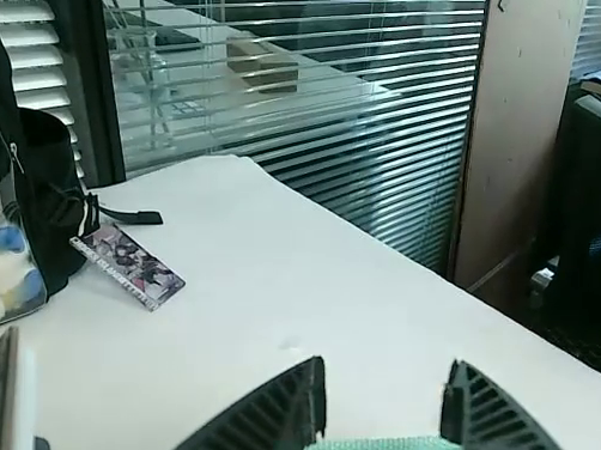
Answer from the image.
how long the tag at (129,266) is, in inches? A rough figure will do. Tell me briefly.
The estimated length of the tag at (129,266) is 4 in.
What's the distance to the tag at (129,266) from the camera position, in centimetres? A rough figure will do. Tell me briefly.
In this image, the depth of the tag at (129,266) is roughly 53 cm.
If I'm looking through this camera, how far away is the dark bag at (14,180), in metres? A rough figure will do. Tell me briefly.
In this image, the depth of the dark bag at (14,180) is roughly 0.42 m.
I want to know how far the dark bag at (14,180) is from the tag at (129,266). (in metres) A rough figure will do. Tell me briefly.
The 3D distance between the dark bag at (14,180) and the tag at (129,266) comes to 0.13 m.
